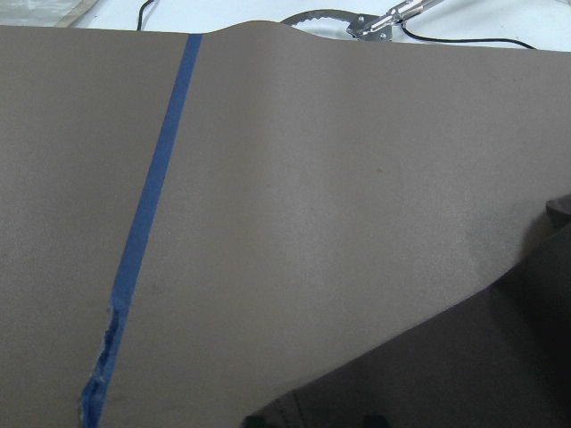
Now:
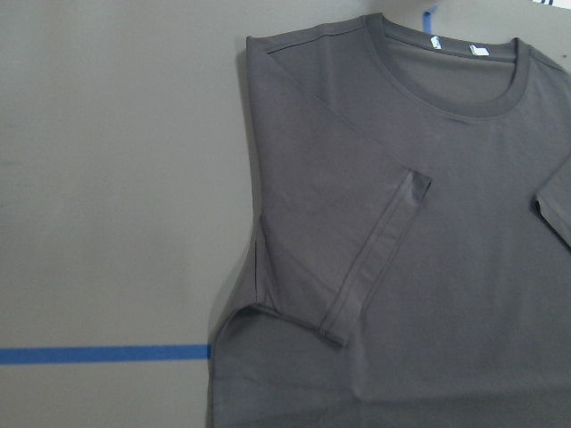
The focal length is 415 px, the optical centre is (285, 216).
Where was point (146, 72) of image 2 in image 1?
[387, 276]
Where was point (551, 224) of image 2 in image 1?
out of view
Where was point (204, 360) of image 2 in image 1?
out of view
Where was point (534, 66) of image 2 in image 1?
out of view
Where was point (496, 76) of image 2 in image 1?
out of view
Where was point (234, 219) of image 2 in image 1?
out of view
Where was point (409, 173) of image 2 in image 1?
out of view
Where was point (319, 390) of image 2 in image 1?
out of view
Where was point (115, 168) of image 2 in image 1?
out of view
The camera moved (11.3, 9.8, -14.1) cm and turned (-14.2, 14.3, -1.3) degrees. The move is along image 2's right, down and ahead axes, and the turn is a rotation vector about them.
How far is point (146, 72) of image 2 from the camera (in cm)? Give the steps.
Match in image 1: (387, 276)
Lens distortion: small
With the camera's turn undone = (387, 276) rotated by (14.2, -14.3, 1.3) degrees = (281, 173)
Shift in x = 281 - 146 = 135 px
Pixels from centre = 281 - 285 = -4 px
Depth = (focal length · move right - pixels from centre · move ahead) / shift = (415 · 11.3 - (-4) · (-14.1)) / 135 = (4689.5 - 56.4) / 135 = 4633.1 / 135 = 34.3 cm
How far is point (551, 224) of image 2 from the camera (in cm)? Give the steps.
Match in image 1: out of view, so can't triangulate
Depth ≈ 39.8 cm
